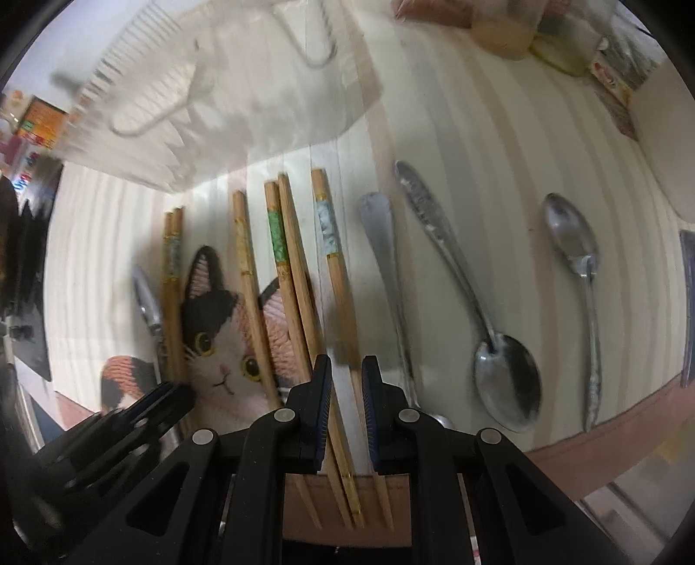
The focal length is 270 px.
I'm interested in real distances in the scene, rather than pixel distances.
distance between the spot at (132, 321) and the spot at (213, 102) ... 18 cm.
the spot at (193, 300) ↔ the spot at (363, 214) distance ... 12 cm.
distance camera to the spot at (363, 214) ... 14 cm.
